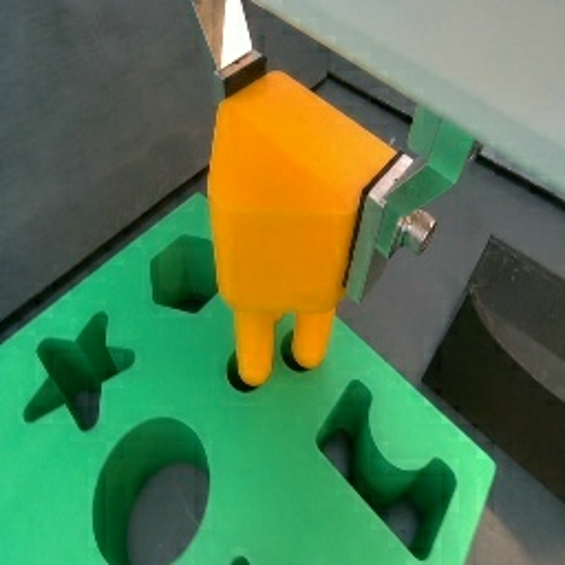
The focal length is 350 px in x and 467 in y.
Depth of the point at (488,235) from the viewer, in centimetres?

32.1 centimetres

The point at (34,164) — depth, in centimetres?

25.7 centimetres

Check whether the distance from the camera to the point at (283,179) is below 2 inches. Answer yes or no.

no

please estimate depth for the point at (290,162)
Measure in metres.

0.115 metres

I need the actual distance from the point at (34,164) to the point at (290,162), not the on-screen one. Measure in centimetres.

23.7 centimetres

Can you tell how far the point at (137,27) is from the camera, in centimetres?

30.0 centimetres

